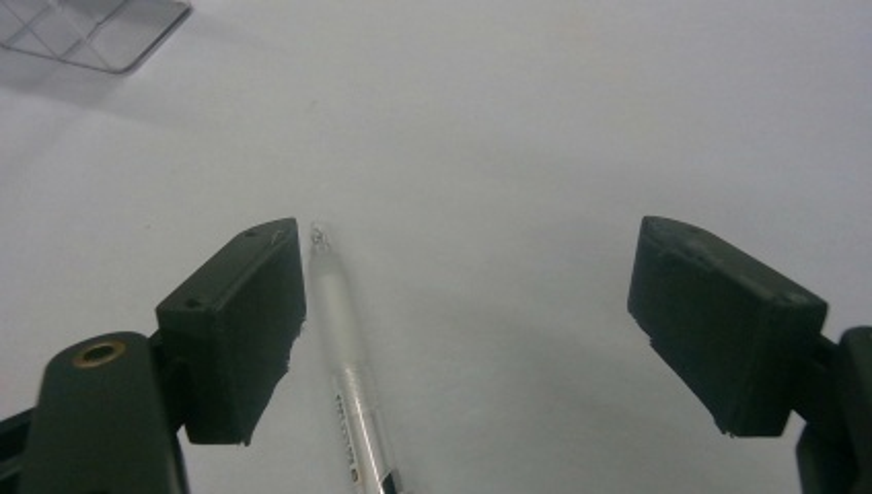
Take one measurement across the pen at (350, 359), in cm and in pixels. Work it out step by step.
Physical span ≈ 1.1 cm
Endpoints: (329, 365), (365, 356)
Span in pixels = √((365 - 329)² + (365 - 356)²) = 37 px
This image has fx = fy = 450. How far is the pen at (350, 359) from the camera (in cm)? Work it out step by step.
Distance = focal length × physical span / span in pixels = 450 × 1.1 / 37 = 13.4 cm
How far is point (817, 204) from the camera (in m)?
0.149
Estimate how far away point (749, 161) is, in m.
0.159
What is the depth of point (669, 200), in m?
0.155
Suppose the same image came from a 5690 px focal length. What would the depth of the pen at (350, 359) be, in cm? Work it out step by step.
Distance = focal length × physical span / span in pixels = 5690 × 1.1 / 37 = 169.2 cm
